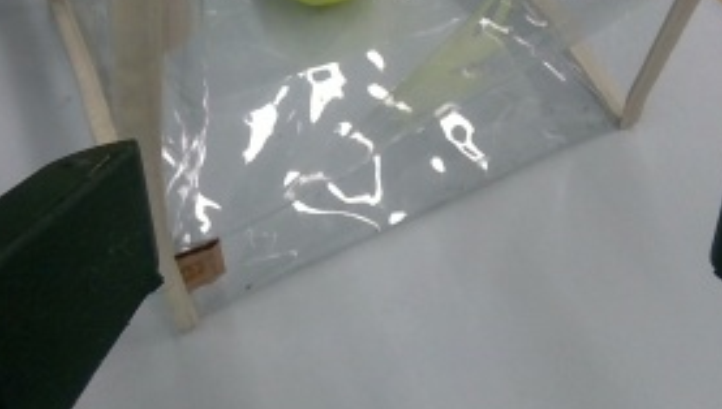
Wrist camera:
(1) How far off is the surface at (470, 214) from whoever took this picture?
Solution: 0.276 m
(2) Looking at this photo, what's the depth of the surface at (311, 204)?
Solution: 0.276 m
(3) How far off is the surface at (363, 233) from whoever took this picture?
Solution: 0.271 m
